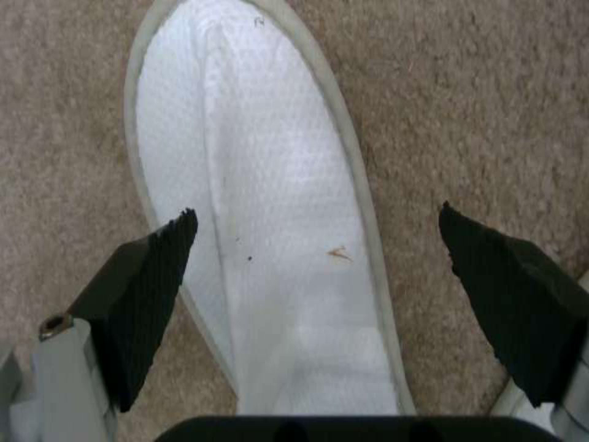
Estimate the real-world distance between the spot at [281, 137] and the spot at [198, 281].
~7.7 cm
How far away from the viewer does the spot at [414, 304] sit?
Estimated at 15.5 cm.
please estimate depth for the spot at [417, 185]
Somewhere near 14.2 cm.
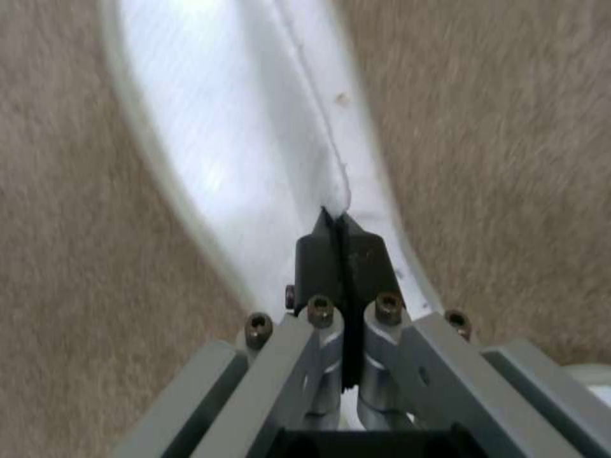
Estimate the real-world distance between the spot at [417, 228] and the spot at [500, 203].
~4.6 cm
How far away from the viewer does the spot at [107, 376] sit?
Estimated at 23.5 cm.
please estimate depth for the spot at [326, 79]
Somewhere near 17.3 cm.
